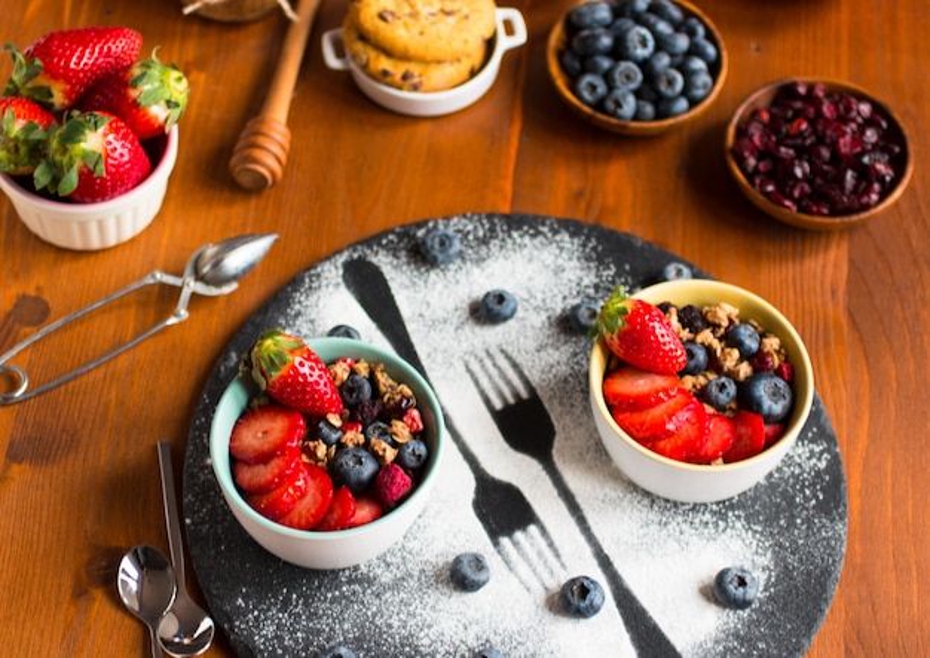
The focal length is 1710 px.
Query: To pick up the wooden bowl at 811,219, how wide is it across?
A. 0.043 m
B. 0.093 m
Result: B.
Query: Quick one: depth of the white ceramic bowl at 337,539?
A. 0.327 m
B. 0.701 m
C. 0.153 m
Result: B.
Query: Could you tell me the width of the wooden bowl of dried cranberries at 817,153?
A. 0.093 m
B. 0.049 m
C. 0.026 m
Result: A.
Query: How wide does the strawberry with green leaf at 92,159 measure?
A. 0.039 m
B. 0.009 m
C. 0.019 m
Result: A.
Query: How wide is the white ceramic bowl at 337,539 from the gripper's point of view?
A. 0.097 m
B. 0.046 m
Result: A.
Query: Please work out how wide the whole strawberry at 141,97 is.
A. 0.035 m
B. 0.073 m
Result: A.
